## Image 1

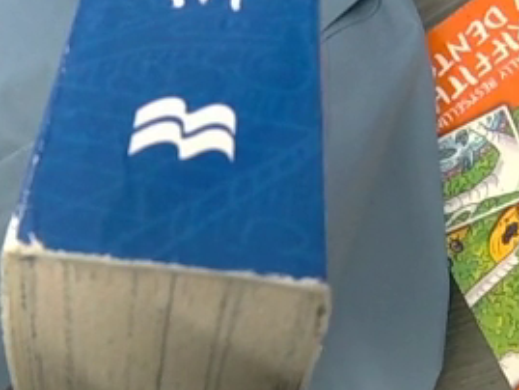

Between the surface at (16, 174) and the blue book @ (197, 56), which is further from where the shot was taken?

The surface at (16, 174).

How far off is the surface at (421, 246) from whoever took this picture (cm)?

About 30.3 cm.

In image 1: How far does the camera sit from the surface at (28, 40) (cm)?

About 39.2 cm.

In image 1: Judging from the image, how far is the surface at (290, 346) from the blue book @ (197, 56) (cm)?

About 2.9 cm.

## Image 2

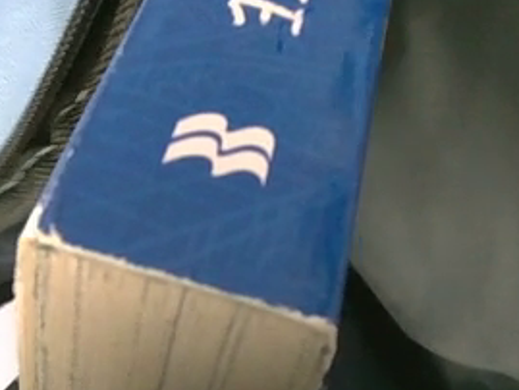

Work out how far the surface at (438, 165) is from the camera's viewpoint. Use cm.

About 28.4 cm.

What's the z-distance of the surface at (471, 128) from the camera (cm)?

About 27.1 cm.

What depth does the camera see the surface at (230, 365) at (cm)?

About 6.9 cm.

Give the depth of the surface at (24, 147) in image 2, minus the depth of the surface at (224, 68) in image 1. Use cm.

11.0 cm.

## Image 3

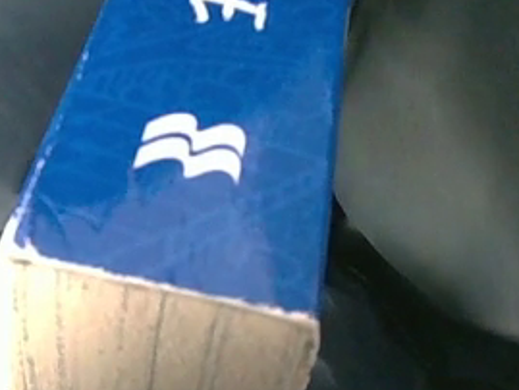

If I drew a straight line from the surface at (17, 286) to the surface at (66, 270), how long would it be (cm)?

About 0.5 cm.

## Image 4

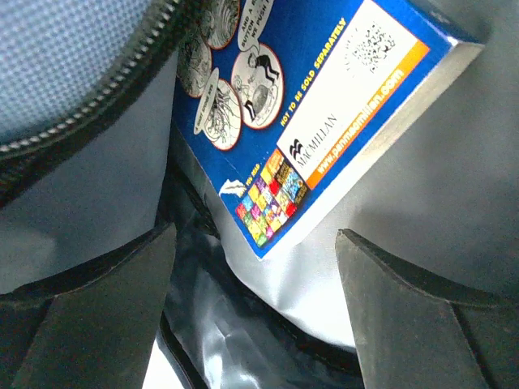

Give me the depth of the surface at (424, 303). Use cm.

About 7.2 cm.

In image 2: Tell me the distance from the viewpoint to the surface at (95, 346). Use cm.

About 6.9 cm.

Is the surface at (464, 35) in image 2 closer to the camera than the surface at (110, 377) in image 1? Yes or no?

No.

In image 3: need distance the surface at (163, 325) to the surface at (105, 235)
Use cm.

About 0.9 cm.

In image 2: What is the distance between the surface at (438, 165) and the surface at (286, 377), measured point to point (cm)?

About 22.5 cm.

